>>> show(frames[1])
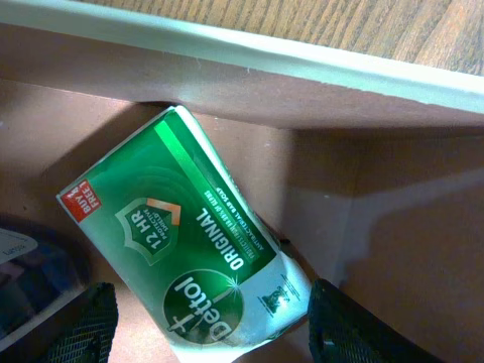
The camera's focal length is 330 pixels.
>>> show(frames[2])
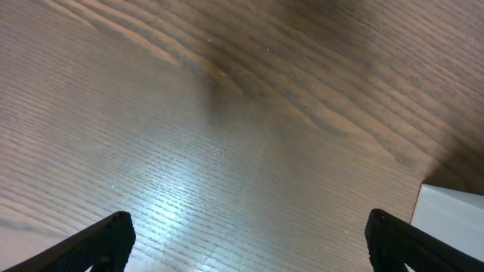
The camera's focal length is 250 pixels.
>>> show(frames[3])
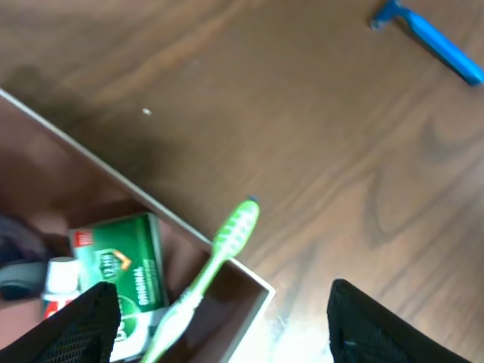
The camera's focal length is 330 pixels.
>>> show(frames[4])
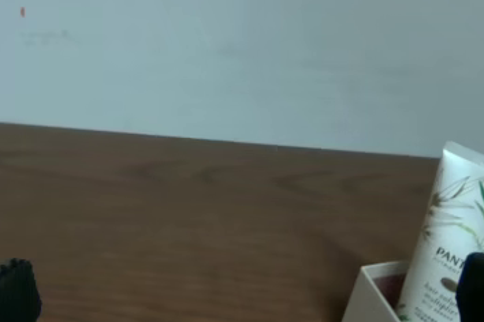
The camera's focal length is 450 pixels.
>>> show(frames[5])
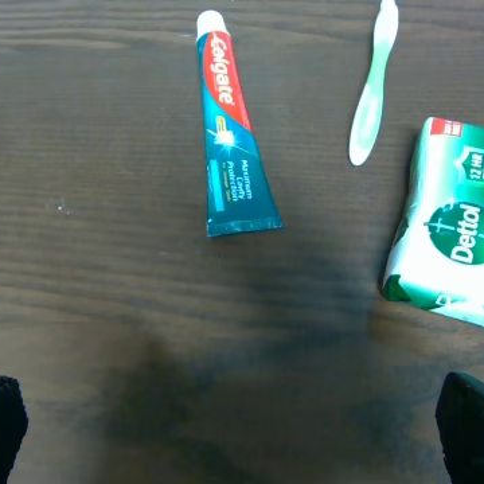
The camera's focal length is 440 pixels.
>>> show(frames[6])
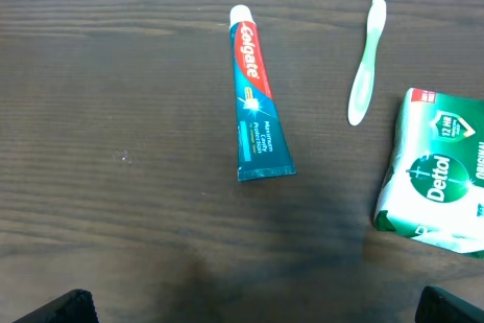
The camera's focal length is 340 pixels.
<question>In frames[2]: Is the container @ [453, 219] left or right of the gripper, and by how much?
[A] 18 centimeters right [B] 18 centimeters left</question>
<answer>[A] 18 centimeters right</answer>
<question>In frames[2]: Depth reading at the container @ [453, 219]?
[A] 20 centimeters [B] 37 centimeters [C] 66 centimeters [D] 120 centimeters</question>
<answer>[A] 20 centimeters</answer>
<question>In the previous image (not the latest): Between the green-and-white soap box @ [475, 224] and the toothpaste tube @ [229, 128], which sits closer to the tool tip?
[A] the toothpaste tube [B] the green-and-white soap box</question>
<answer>[B] the green-and-white soap box</answer>
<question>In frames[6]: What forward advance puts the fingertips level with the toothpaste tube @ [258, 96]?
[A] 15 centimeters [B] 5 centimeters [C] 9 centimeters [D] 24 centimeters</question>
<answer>[A] 15 centimeters</answer>
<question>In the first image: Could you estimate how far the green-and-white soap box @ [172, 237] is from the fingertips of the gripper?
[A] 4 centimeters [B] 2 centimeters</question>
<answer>[B] 2 centimeters</answer>
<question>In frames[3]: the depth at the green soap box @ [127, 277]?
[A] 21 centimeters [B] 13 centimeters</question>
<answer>[A] 21 centimeters</answer>
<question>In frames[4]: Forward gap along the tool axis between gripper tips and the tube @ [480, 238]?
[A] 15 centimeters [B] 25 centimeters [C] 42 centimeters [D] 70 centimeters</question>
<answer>[A] 15 centimeters</answer>
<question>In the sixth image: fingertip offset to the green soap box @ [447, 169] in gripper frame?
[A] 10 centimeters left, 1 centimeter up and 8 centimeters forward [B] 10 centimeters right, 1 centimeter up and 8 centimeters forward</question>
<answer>[B] 10 centimeters right, 1 centimeter up and 8 centimeters forward</answer>
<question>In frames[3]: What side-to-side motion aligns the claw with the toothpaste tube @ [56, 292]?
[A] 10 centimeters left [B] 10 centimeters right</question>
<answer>[A] 10 centimeters left</answer>
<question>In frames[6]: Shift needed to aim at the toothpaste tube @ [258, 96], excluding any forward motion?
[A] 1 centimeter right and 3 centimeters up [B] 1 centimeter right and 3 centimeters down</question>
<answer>[A] 1 centimeter right and 3 centimeters up</answer>
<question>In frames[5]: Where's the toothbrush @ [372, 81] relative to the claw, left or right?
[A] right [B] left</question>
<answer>[A] right</answer>
